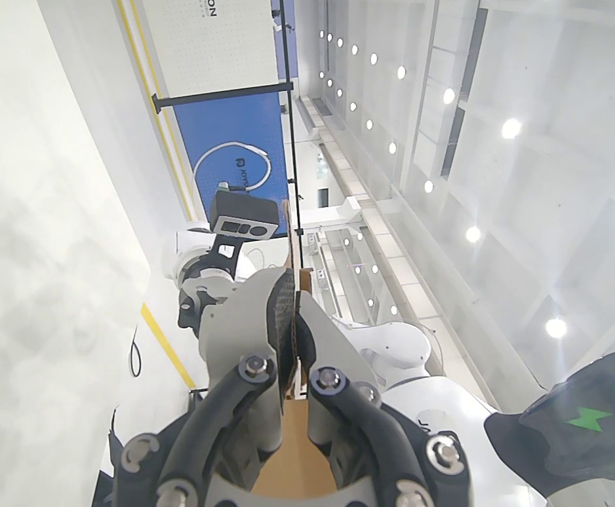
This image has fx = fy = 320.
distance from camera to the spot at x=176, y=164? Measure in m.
Approx. 3.074 m
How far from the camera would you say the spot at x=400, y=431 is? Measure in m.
Approx. 0.070 m
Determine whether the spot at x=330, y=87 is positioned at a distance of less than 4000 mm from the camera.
No
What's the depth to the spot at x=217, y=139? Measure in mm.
Approx. 3013 mm
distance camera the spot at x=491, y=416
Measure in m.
Approx. 0.485 m
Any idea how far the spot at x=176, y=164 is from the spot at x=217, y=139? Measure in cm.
Approx. 47.4 cm
